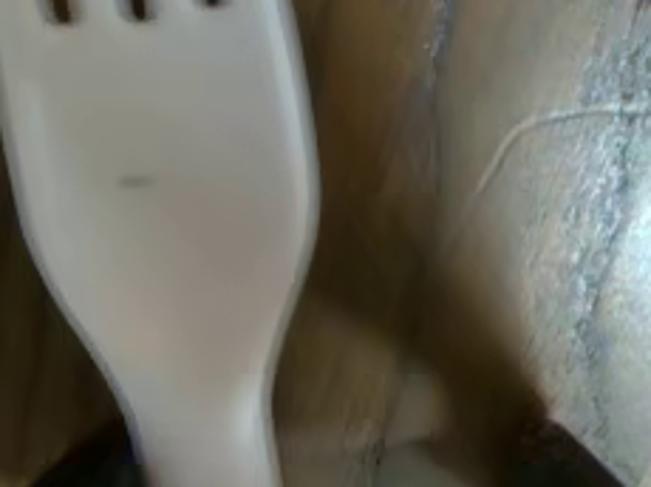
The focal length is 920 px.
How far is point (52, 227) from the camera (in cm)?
8.4
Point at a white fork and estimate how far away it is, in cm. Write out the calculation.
Pixel: (154, 106)
Edges: (20, 212), (313, 161)
Span in pixels = √((313 - 20)² + (212 - 161)²) = 297 px
Actual span ≈ 2.7 cm
Distance = focal length × actual span / span in pixels = 920 × 2.7 / 297 = 8.4 cm
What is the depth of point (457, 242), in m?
0.087
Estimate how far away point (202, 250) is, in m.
0.084
